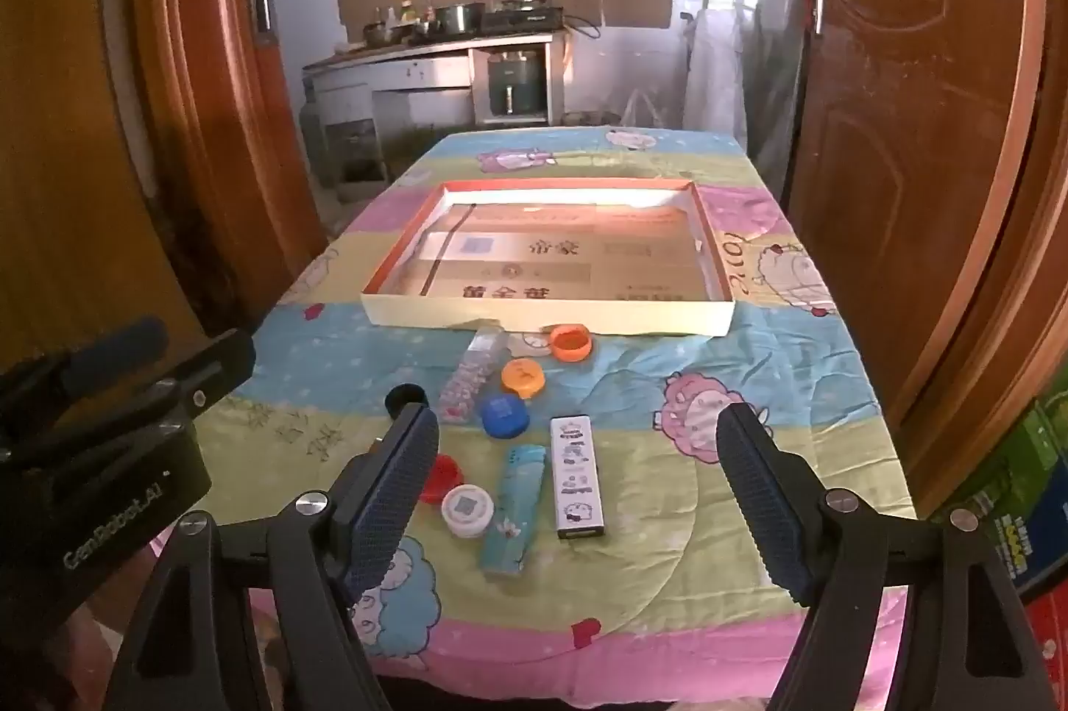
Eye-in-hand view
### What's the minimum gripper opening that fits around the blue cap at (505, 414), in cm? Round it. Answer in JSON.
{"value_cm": 3}

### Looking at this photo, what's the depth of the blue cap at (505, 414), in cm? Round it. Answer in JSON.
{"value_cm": 27}

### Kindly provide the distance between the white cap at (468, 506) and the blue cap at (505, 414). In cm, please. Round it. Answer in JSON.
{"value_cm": 7}

